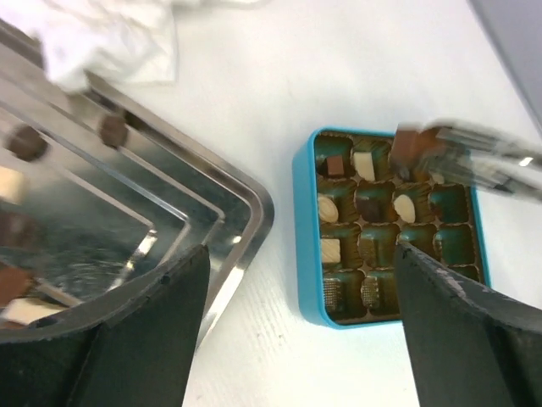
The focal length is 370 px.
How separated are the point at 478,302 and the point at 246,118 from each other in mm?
331

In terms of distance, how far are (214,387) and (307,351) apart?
0.291ft

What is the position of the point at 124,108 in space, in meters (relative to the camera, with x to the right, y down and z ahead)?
(-0.134, -0.087, 0.348)

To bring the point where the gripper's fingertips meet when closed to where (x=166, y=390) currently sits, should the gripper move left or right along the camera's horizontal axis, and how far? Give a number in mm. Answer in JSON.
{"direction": "left", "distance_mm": 41}

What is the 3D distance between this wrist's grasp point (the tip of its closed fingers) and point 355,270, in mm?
210

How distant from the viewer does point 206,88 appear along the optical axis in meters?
0.38

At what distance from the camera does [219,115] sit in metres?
0.38

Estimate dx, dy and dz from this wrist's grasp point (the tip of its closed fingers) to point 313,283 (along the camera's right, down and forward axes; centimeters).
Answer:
(2.5, 4.9, 16.2)

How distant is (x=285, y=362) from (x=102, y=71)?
0.31m

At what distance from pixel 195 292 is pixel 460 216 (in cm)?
32.5

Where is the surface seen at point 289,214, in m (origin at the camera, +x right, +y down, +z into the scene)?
(0.019, 0.012, 0.371)

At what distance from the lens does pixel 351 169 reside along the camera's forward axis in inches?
14.01

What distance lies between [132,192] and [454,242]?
1.035 feet

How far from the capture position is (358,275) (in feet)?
1.12

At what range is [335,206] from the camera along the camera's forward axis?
36.5 centimetres

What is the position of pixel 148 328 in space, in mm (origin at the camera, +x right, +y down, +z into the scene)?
(-30, 31, 92)

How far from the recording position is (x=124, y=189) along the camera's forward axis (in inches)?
13.40

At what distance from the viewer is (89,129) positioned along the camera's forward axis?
34.6cm

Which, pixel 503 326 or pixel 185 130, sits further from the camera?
pixel 185 130

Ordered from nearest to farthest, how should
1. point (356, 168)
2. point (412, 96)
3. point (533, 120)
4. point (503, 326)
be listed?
point (503, 326) → point (356, 168) → point (412, 96) → point (533, 120)

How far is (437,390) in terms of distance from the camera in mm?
96

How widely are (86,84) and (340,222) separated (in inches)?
10.35

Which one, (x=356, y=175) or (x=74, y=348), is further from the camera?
(x=356, y=175)

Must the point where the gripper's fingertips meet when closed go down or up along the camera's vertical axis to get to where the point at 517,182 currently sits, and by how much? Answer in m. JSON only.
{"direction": "up", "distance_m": 0.032}

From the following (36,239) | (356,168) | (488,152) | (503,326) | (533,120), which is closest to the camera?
(503,326)

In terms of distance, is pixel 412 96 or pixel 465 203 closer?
pixel 465 203

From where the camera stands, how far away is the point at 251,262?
34.4 centimetres
